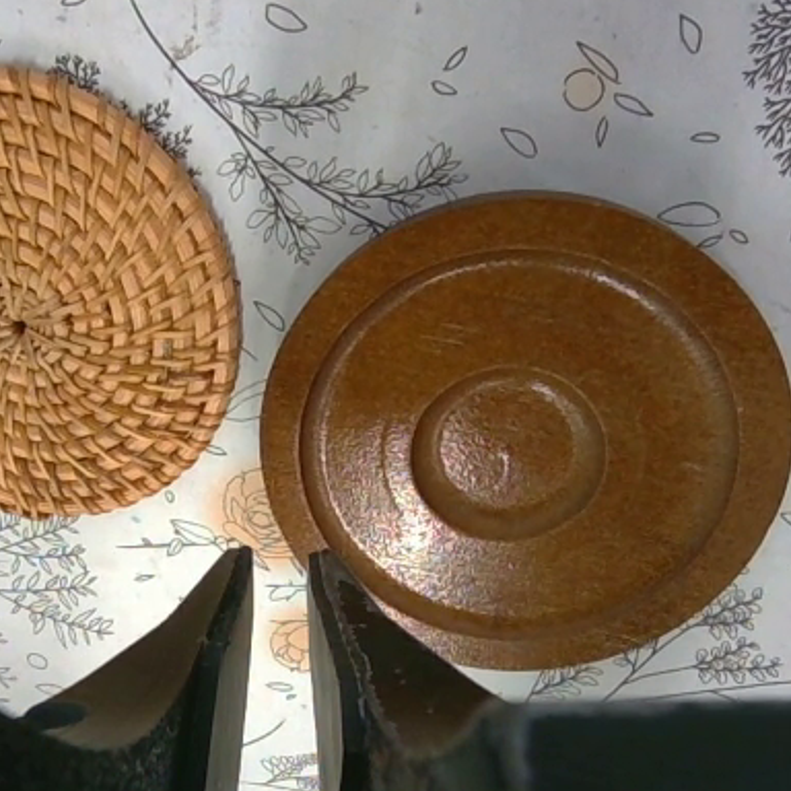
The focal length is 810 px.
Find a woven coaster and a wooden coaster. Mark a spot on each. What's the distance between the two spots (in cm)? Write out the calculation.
Woven coaster: at (21, 264), depth ≈ 18.2 cm
Wooden coaster: at (530, 404), depth ≈ 17.0 cm
Offset across the image ≈ 11.6 cm
Depth offset = 18.2 - 17.0 = 1.2 cm
Distance = √(offset across the image² + depth offset²) = √(11.6² + 1.2²) = 11.7 cm
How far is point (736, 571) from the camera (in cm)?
17.0
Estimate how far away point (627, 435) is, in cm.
16.7
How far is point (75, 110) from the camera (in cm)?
16.6
